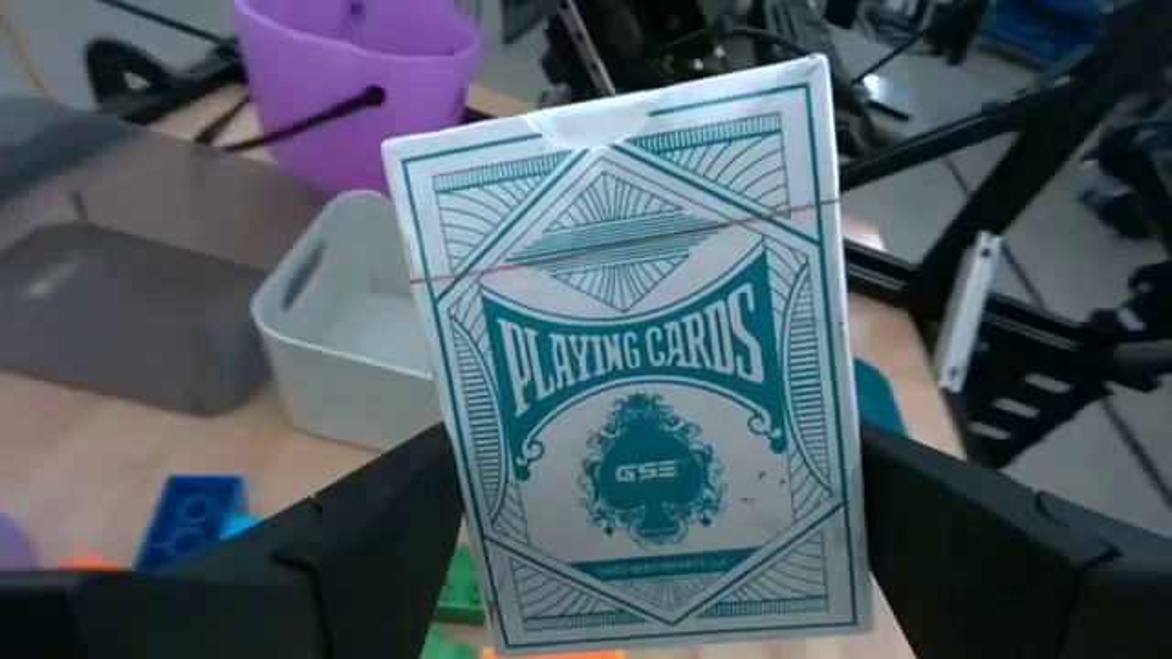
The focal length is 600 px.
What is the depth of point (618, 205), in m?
0.09
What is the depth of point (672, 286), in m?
0.09
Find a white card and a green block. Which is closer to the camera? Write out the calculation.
White card: pixel (619, 220), depth ≈ 8.6 cm
Green block: pixel (462, 606), depth ≈ 27.2 cm
Compare the depths: 8.6 < 27.2
Closer: white card
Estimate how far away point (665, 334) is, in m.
0.09
